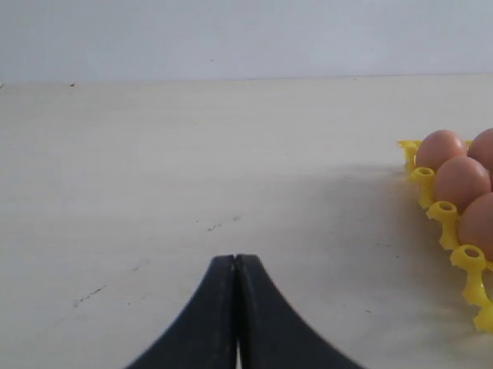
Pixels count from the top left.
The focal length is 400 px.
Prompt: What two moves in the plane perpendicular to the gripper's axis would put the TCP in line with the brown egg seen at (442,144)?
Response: right 18.9 cm / down 2.8 cm

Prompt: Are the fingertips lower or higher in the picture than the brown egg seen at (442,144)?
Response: lower

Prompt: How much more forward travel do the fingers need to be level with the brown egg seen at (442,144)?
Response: 25.0 cm

